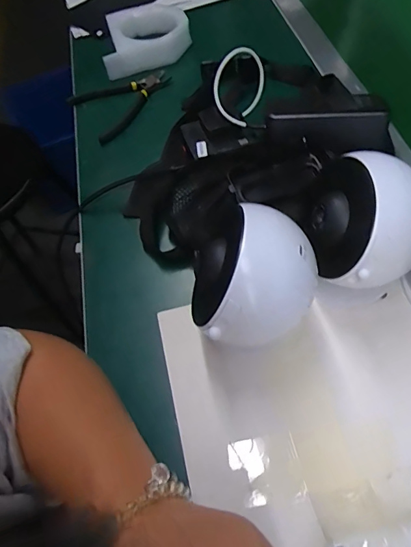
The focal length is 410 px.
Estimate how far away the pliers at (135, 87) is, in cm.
57.2
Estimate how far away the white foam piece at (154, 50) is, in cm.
62.0
